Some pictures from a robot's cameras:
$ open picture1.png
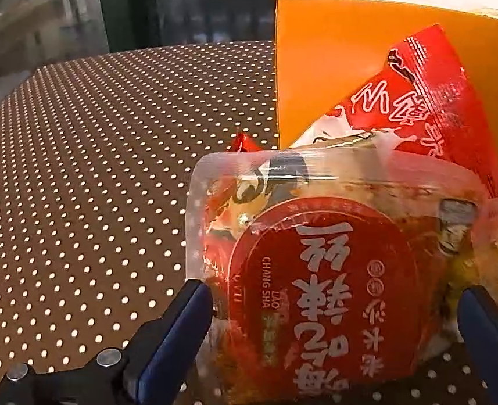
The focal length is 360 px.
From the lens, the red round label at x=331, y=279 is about 0.112 meters away.
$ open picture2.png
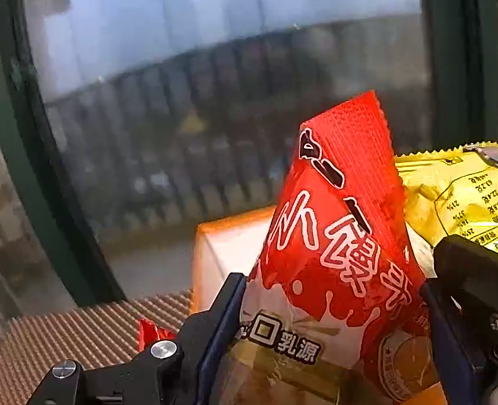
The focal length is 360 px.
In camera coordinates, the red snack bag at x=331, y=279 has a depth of 0.094 meters.
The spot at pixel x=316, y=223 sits 0.097 meters from the camera.
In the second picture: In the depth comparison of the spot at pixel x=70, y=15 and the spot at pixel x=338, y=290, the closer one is the spot at pixel x=338, y=290.
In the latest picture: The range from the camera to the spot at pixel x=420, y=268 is 0.102 meters.
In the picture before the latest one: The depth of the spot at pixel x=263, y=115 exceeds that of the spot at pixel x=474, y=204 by 0.175 meters.
